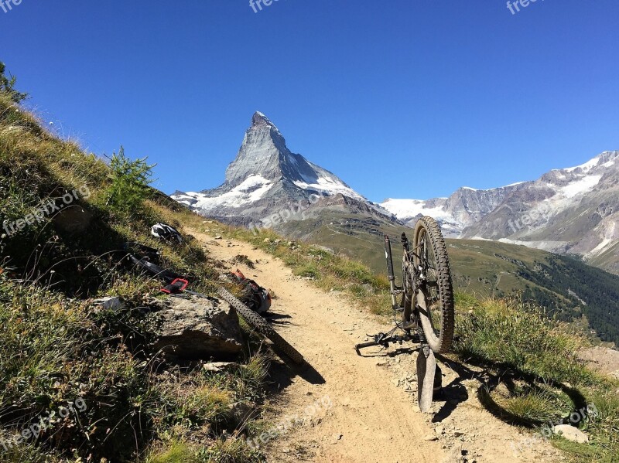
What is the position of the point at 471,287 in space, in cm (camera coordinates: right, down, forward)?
(637, 222, 1347)

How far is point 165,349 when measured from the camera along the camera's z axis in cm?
595

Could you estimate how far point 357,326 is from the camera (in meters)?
11.1

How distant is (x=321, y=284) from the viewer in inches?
610

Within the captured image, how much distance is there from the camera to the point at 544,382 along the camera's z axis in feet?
22.9

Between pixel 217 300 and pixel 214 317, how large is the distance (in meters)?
0.77

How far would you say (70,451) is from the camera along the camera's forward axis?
12.1 ft

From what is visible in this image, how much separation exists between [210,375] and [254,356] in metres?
1.14

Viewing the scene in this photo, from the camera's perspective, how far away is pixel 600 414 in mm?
5934

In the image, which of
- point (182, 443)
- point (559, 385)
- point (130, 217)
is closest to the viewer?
point (182, 443)

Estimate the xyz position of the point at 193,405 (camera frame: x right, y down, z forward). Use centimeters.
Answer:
(-172, 257, 506)

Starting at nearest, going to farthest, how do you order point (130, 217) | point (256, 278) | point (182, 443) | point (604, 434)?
point (182, 443) < point (604, 434) < point (130, 217) < point (256, 278)

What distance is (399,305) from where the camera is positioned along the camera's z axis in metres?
9.24

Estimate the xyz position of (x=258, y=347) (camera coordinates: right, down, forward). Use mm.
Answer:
(-1183, 2668, 7879)

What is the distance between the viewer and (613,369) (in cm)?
921

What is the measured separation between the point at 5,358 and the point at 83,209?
4.79m

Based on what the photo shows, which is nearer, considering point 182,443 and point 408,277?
point 182,443

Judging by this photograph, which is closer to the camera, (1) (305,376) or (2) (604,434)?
(2) (604,434)

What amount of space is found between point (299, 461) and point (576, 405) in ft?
16.9

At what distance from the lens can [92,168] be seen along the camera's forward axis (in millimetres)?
12773

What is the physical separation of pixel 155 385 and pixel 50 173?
528cm

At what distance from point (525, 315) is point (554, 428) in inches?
122

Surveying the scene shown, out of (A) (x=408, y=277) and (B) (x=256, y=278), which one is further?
(B) (x=256, y=278)
